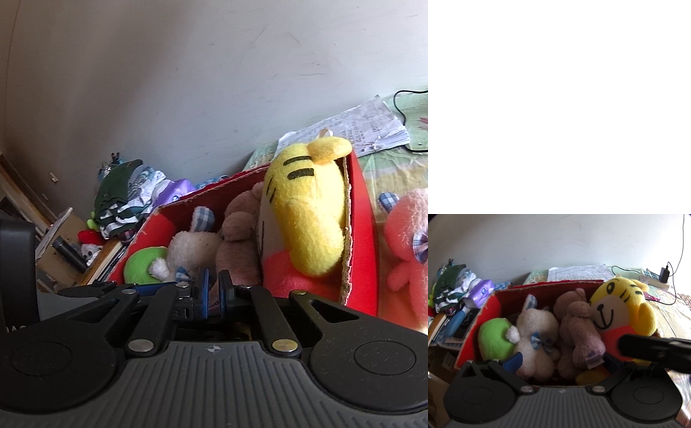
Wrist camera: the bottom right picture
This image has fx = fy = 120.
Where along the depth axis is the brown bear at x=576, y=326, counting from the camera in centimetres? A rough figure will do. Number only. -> 17
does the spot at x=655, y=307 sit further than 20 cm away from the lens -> Yes
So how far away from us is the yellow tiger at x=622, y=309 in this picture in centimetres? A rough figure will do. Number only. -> 15
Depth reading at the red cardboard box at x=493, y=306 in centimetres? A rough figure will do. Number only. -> 24
